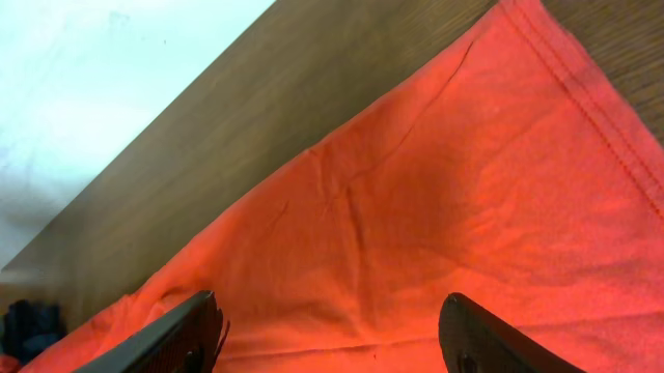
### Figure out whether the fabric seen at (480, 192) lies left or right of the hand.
Aligning the TCP with the fabric seen at (480, 192) requires a shift to the right.

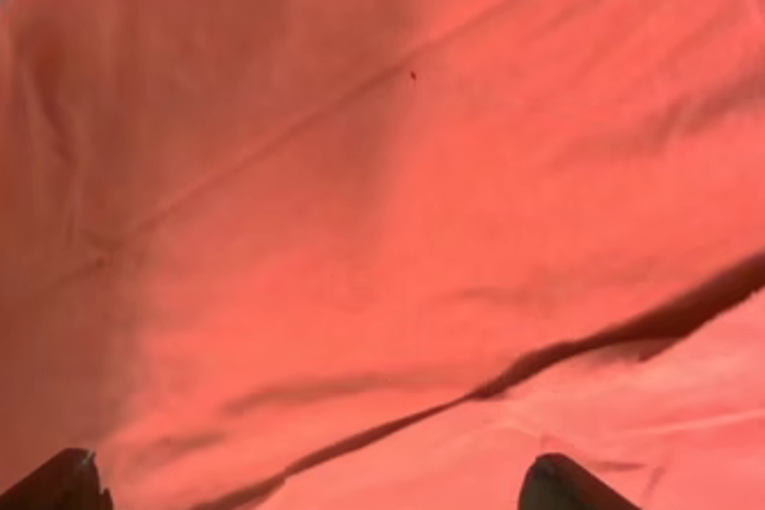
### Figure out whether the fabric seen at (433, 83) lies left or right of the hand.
Aligning the TCP with the fabric seen at (433, 83) requires a shift to the right.

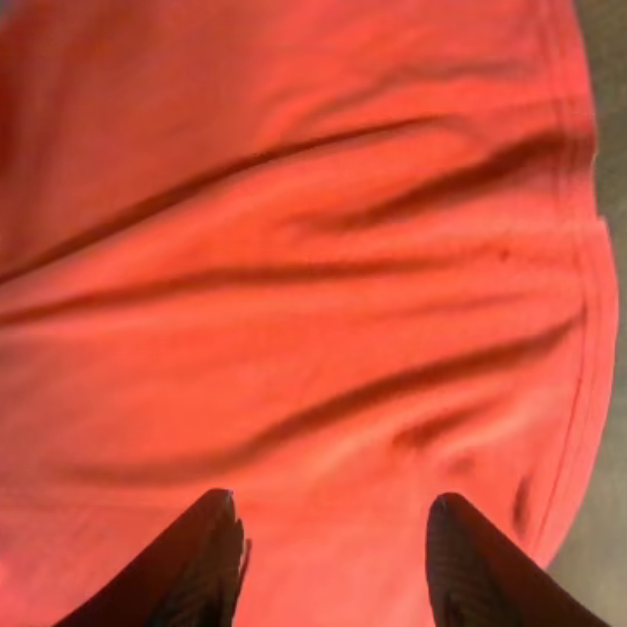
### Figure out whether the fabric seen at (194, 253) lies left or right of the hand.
Aligning the TCP with the fabric seen at (194, 253) requires a shift to the left.

